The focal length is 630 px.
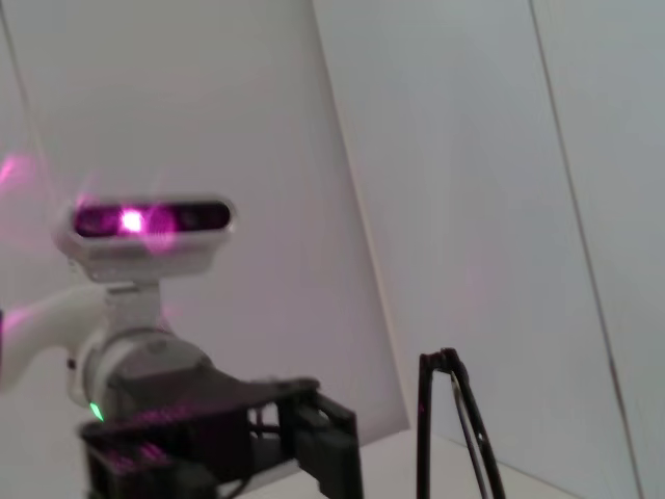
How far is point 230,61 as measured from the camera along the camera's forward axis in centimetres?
81.8

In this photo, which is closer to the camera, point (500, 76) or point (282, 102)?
point (500, 76)

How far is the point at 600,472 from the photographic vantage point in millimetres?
585

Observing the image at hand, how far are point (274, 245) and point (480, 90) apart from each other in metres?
0.349

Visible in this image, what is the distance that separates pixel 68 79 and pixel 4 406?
38.2 cm

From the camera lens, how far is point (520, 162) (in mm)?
588

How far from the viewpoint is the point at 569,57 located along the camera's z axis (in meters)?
0.503

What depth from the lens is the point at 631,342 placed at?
51.8cm

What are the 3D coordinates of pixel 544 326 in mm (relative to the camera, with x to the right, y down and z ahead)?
(198, 73, 610)

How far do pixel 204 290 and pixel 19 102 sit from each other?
11.87 inches

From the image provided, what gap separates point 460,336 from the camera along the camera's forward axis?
75.2cm

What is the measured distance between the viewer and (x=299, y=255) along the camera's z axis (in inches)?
33.61

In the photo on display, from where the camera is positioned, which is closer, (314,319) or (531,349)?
(531,349)

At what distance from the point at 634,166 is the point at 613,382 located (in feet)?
0.628

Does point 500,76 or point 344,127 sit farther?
point 344,127

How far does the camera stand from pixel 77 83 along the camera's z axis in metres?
0.744

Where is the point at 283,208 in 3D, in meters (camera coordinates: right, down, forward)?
(-0.076, -0.058, 0.844)

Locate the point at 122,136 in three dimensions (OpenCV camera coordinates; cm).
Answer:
(-26.2, -13.8, 76.3)

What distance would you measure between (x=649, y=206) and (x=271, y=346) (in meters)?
0.516

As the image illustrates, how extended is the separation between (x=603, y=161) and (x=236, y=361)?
20.30 inches

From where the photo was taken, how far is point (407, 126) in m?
0.756
